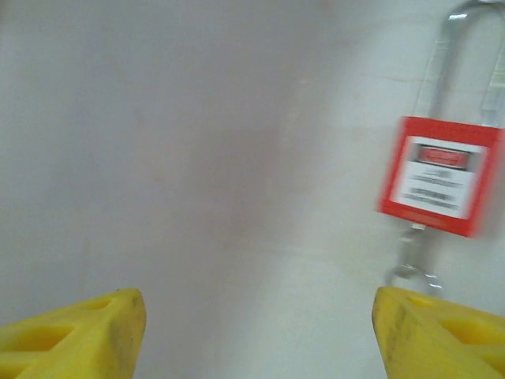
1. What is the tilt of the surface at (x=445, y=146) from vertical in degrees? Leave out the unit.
89
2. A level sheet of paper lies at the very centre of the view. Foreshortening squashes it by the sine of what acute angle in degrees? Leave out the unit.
59
